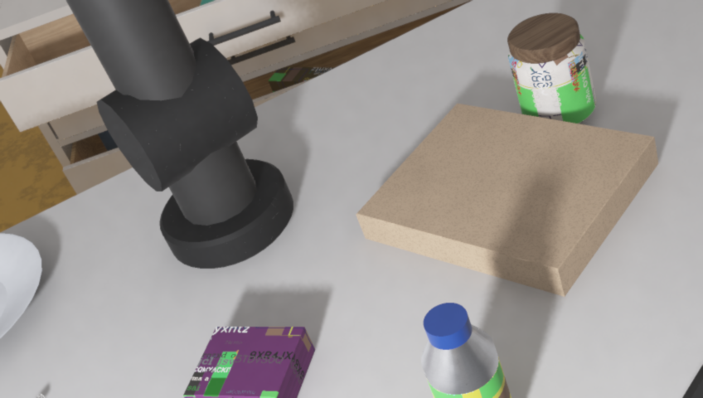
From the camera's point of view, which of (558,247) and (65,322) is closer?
(558,247)

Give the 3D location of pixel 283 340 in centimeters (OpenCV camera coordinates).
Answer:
(-5.5, 11.4, 81.7)

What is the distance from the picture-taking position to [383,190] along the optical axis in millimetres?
926

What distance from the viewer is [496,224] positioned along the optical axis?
844mm

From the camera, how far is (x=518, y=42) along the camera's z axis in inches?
36.61

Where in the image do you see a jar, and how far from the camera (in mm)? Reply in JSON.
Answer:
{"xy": [551, 68], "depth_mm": 917}

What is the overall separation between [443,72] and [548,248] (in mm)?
357

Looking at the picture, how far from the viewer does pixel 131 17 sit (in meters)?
0.84

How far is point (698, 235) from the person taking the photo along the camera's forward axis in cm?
80.9

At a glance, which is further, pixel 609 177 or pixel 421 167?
pixel 421 167

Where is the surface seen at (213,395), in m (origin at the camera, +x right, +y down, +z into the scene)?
(-0.108, 0.154, 0.794)

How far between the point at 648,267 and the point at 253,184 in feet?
1.25

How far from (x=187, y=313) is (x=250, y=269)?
0.231ft

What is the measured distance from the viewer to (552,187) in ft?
2.81

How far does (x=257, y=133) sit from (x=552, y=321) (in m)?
0.46

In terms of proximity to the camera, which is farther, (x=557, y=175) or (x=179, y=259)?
(x=179, y=259)

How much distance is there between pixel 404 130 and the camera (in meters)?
1.05

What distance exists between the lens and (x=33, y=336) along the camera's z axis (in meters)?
0.97
